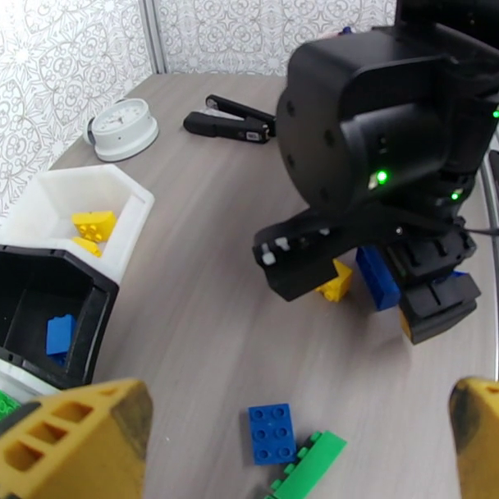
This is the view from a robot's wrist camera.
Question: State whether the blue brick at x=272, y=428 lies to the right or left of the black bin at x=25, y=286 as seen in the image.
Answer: Right

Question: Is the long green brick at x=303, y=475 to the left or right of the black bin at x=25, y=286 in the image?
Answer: Right

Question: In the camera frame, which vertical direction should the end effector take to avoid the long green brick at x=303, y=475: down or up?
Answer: Up

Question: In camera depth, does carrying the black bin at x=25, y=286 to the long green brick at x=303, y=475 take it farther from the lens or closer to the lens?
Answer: Closer

